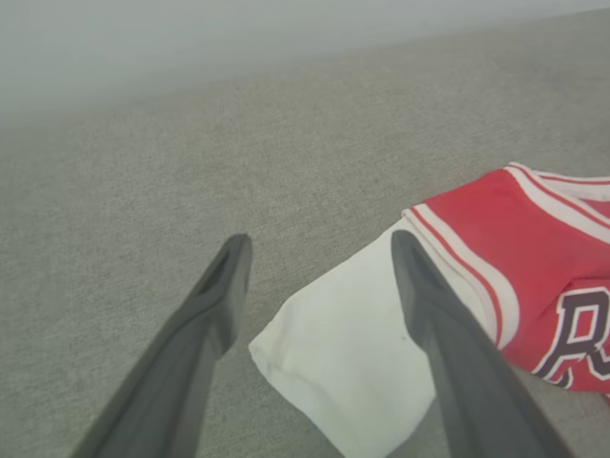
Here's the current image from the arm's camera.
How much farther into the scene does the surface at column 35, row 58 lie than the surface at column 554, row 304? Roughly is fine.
Estimated 24 cm.
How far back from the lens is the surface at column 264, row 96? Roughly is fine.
31 cm or so.
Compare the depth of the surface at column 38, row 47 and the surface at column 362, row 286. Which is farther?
Probably the surface at column 38, row 47.
